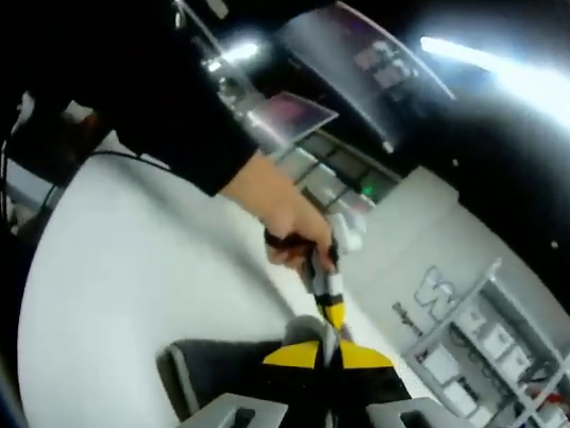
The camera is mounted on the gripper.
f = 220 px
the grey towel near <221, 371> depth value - 0.14 meters
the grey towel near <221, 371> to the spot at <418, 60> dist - 0.90 meters
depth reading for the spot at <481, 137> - 1.62 meters
